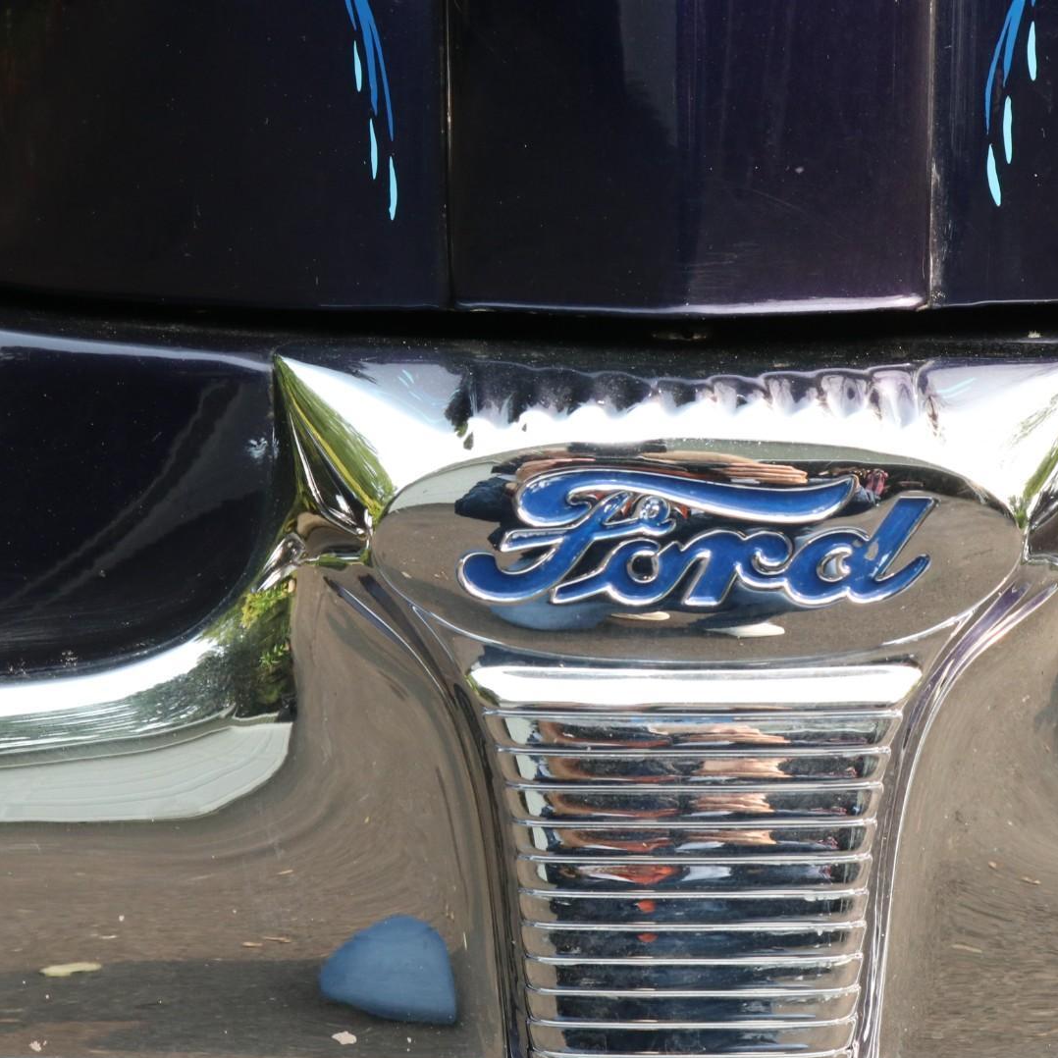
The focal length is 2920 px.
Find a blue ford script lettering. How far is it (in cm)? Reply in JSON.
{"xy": [688, 557], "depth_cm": 64.0}
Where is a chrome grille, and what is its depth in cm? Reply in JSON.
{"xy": [693, 891], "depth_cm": 67.1}
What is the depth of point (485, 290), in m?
0.676
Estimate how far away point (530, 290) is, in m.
0.672
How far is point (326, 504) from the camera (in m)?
0.664
